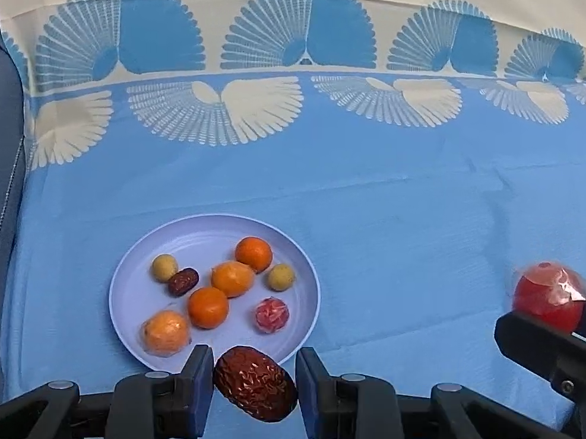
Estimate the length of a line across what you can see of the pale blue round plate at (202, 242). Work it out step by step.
Real span ~ 20.2 cm
Edge pixels: (108, 300), (318, 282)
Span in pixels = sqrt((318 - 108)**2 + (300 - 282)**2) = 211 px
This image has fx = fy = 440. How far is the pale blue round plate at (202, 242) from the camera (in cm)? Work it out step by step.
Depth = focal length * real span / span in pixels = 440 * 20.2 / 211 = 42.1 cm
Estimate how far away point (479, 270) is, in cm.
45.7
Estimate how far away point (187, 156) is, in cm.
57.9
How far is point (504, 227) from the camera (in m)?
0.501
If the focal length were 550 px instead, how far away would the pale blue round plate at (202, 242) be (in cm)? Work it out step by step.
Depth = focal length * real span / span in pixels = 550 * 20.2 / 211 = 52.7 cm
